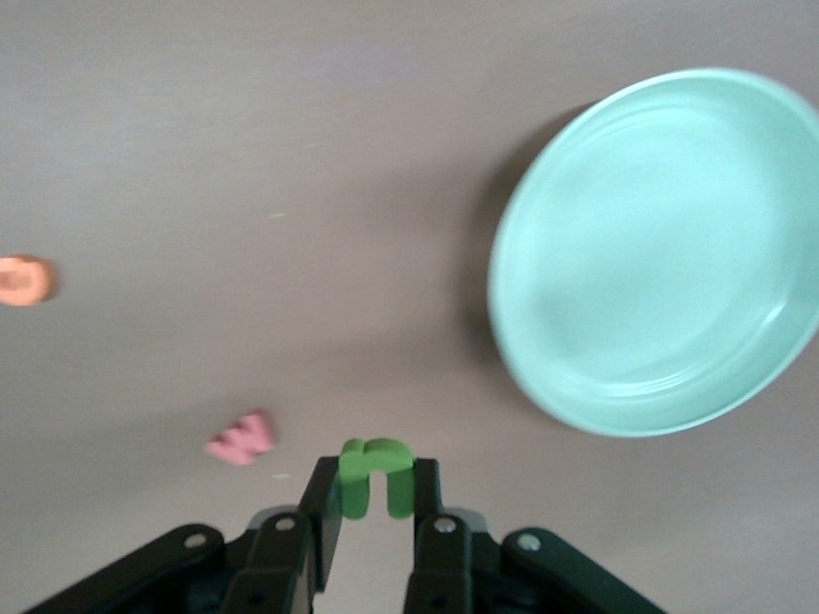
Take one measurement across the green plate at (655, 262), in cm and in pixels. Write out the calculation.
True size ≈ 19.6 cm
Edges: (653, 78), (653, 434)
Size in the image = 434 - 78 = 356 px
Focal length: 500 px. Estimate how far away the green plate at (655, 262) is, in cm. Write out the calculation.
Depth = focal length * true size / size in the image = 500 * 19.6 / 356 = 27.5 cm
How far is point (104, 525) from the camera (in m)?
0.299
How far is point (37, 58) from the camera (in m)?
0.223
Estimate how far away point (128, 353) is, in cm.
26.9
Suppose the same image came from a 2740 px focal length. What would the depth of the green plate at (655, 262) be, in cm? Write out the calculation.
Depth = focal length * true size / size in the image = 2740 * 19.6 / 356 = 150.9 cm
